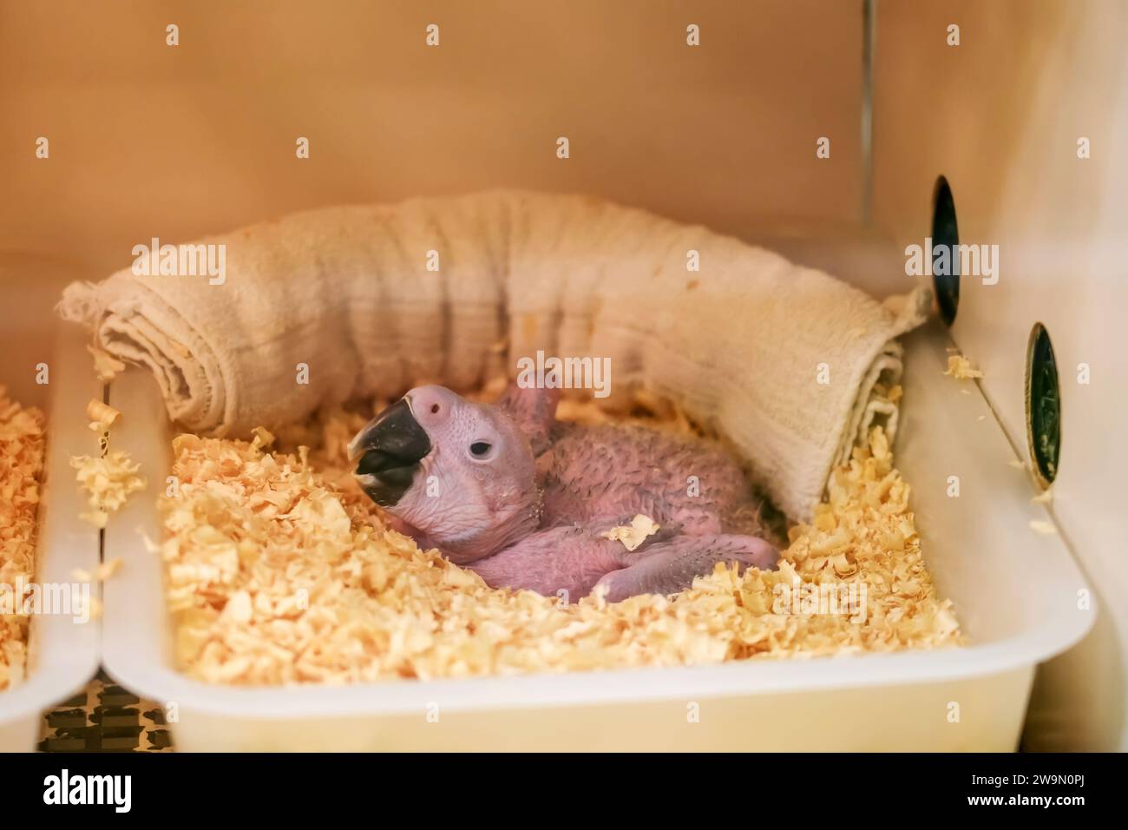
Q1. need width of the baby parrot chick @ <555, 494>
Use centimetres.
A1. 6.6 centimetres wide.

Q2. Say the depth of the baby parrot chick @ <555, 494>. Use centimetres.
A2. Approximately 62.1 centimetres.

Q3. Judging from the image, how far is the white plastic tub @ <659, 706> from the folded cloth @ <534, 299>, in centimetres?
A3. The distance is about 23.3 centimetres.

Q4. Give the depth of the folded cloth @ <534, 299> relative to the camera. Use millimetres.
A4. The depth is 678 millimetres.

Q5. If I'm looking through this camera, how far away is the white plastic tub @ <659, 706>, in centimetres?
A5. It's roughly 48.3 centimetres from the lens.

